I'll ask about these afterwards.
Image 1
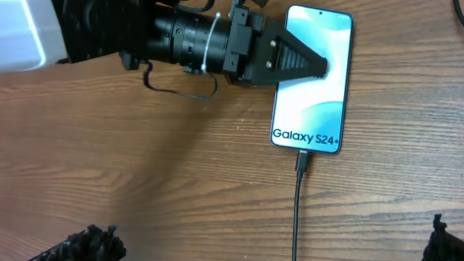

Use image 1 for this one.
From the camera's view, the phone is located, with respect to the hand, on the right.
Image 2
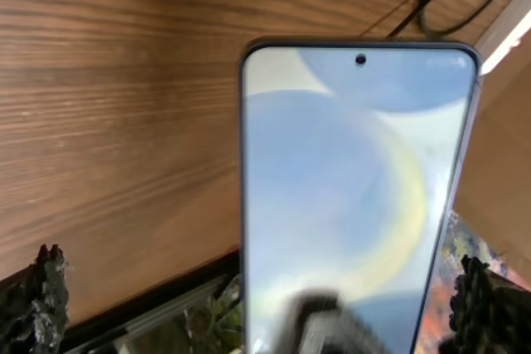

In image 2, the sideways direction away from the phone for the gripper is left.
